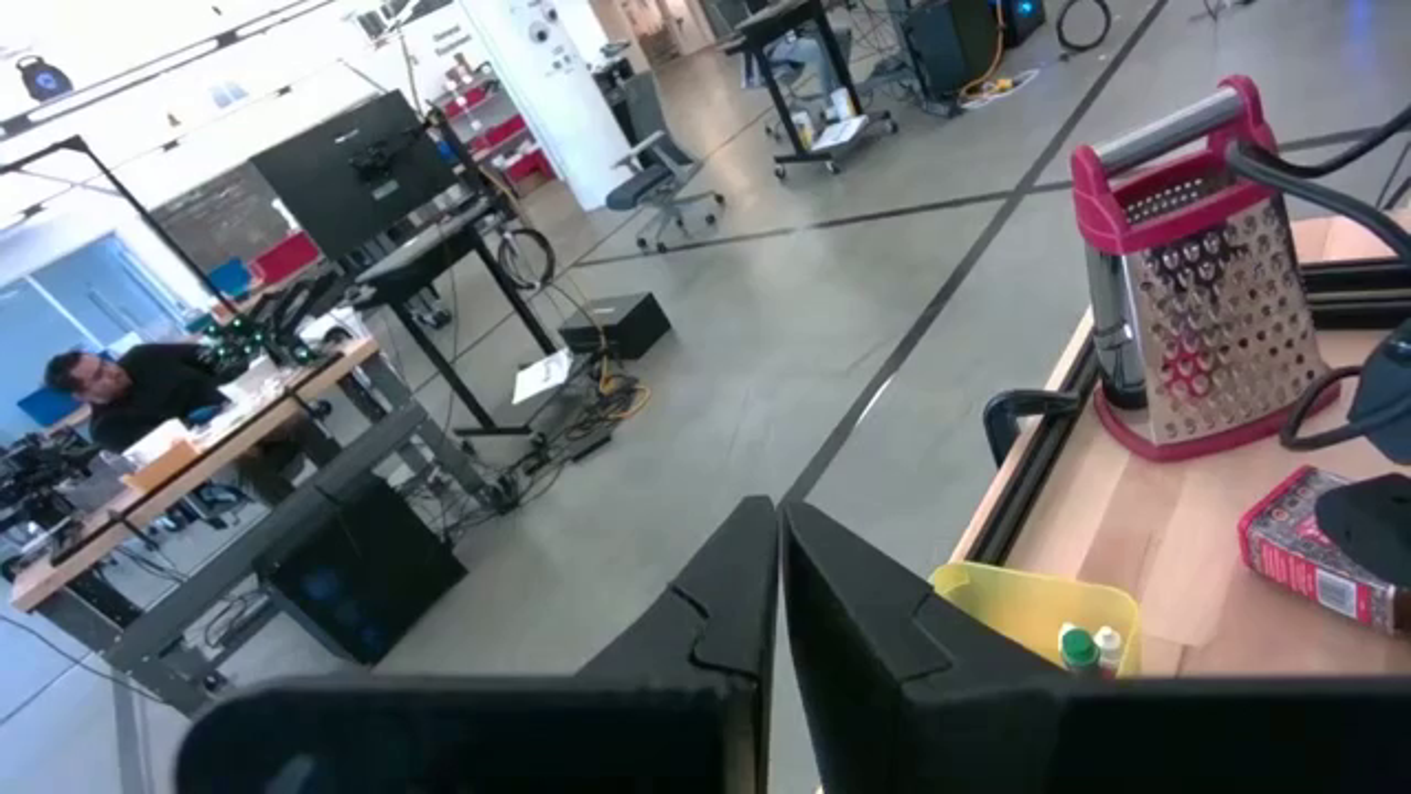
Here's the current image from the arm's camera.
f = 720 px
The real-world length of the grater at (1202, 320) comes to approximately 9.5 in.
